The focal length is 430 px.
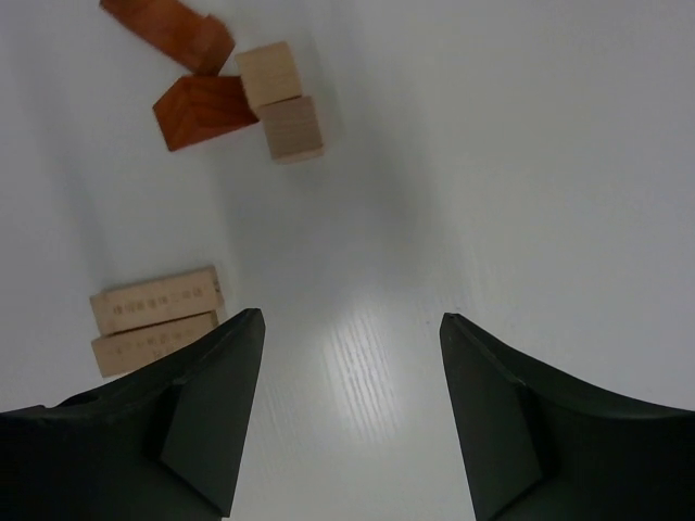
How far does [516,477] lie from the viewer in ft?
0.26

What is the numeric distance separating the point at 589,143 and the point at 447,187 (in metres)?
0.10

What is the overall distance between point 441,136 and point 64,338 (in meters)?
0.27

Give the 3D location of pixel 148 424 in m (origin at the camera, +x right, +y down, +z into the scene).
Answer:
(-0.034, 0.026, 0.069)

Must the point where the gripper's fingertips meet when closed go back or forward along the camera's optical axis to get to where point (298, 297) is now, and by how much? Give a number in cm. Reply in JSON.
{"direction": "forward", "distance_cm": 12.7}

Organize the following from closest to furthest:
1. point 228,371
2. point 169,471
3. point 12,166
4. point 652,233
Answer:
point 169,471
point 228,371
point 12,166
point 652,233

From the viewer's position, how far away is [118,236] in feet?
0.87

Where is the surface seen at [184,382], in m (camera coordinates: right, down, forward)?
(-0.035, 0.024, 0.086)

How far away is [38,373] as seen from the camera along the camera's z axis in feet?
0.89

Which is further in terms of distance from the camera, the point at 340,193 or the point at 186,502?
the point at 340,193

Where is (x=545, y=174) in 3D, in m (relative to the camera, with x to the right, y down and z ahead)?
(0.124, -0.060, 0.277)

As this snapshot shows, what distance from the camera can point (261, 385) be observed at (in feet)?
0.92

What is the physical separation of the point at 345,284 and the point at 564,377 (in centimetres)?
19.1

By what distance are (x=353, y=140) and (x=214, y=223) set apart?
101 millimetres

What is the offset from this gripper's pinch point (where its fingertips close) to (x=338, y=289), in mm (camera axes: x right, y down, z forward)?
(-8, -6, 128)

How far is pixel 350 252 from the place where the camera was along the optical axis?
0.901 ft

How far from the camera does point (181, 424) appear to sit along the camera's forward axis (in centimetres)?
8.2

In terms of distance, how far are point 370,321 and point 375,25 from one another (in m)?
0.18

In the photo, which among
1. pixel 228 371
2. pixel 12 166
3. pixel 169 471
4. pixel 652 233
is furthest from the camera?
pixel 652 233

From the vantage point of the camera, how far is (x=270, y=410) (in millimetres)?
283

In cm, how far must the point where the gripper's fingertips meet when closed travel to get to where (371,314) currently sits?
13.3

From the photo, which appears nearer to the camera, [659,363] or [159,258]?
[159,258]

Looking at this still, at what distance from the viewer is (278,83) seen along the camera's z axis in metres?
0.23

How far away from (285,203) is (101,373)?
0.508 ft

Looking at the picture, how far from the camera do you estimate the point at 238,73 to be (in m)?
0.26

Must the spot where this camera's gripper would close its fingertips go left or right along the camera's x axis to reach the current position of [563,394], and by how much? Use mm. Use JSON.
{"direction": "right", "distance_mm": 42}

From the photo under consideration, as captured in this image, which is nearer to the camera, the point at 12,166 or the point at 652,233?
the point at 12,166
